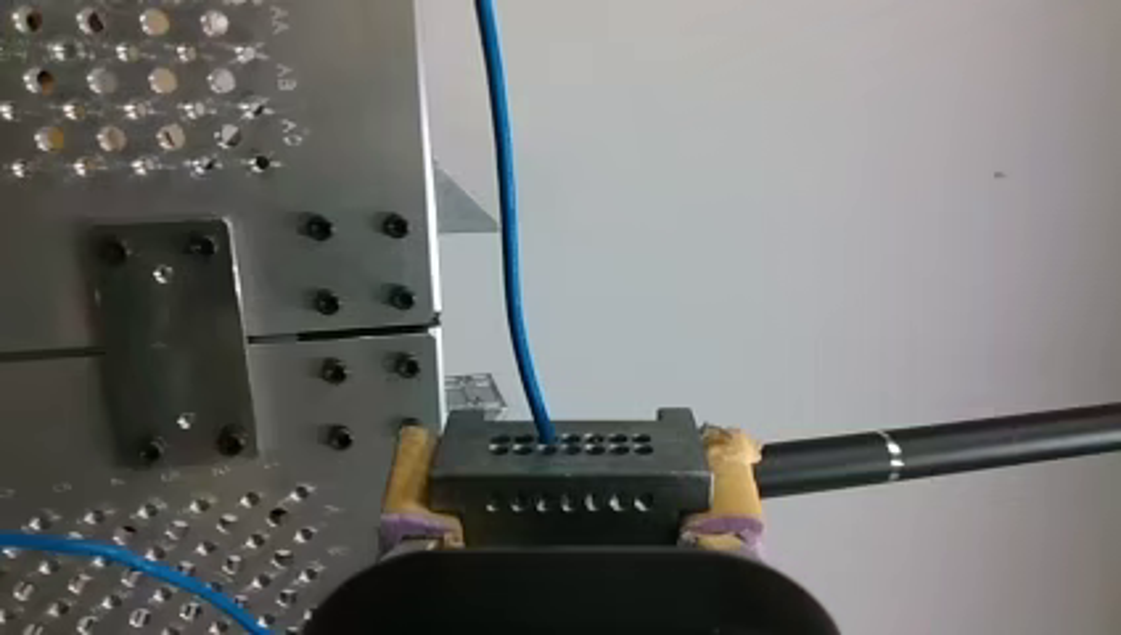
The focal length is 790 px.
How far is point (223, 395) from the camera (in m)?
0.323
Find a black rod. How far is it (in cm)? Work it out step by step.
Position in the image: (953, 443)
Edge pixels: (936, 424), (942, 473)
Span in the image = √((942 − 936)² + (473 − 424)²) = 49 px
Physical span ≈ 2.9 cm
Depth = focal length × physical span ÷ span in the image = 790 × 2.9 ÷ 49 = 46.8 cm
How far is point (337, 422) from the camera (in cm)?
34.3
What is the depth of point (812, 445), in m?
0.458
